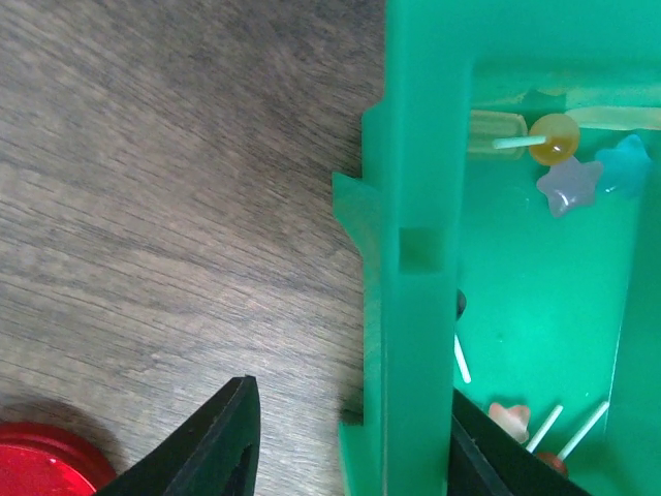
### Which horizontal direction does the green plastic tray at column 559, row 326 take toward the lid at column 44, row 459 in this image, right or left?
Left

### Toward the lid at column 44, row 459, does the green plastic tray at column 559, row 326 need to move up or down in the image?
Down

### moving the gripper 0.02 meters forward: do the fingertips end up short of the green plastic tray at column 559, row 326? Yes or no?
Yes

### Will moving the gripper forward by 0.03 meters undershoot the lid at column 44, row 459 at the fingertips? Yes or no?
No

